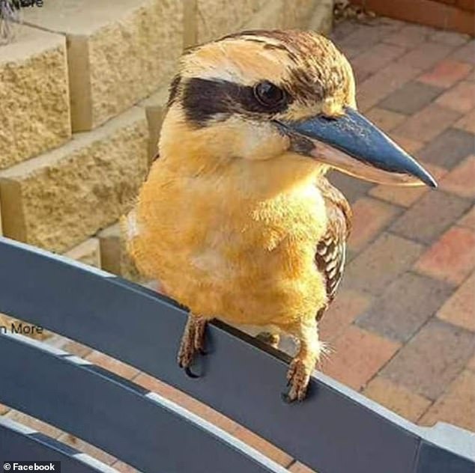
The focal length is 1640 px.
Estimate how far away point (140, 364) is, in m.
0.81
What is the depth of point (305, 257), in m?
0.85
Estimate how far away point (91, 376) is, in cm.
80.4
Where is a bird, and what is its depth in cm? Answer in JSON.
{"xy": [257, 188], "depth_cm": 76.9}
